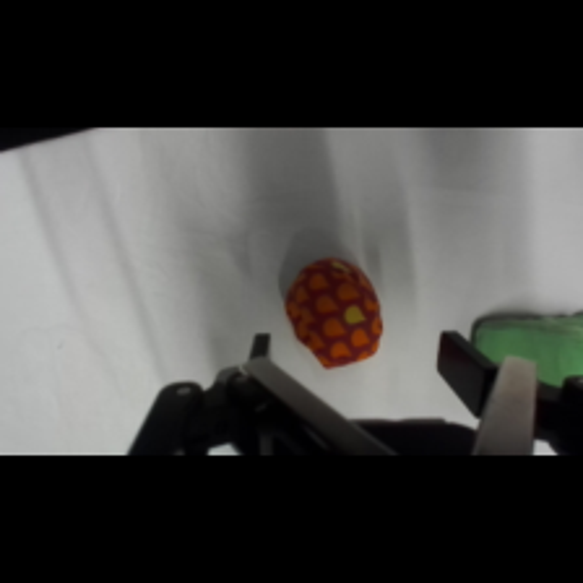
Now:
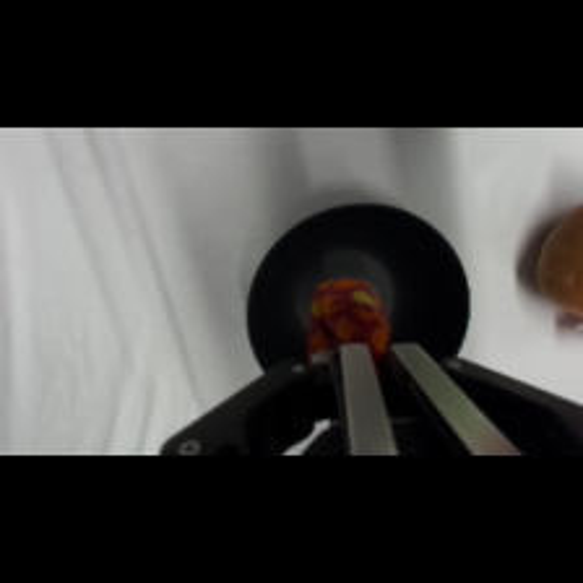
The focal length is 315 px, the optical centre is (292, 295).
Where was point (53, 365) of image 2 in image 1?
out of view
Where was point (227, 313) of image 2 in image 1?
out of view
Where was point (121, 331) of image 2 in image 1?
out of view
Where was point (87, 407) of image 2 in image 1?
out of view
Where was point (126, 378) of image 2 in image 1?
out of view
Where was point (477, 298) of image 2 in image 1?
out of view
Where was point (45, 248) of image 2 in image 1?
out of view
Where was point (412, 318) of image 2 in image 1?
out of view
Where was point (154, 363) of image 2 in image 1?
out of view
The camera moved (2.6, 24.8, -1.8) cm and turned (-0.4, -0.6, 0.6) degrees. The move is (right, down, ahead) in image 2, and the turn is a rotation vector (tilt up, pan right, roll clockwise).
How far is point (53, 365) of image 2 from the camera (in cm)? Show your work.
Same point in image 1: out of view, so can't triangulate
Estimated depth: about 30.9 cm
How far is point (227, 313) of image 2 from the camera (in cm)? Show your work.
Same point in image 1: out of view, so can't triangulate
Estimated depth: about 30.5 cm
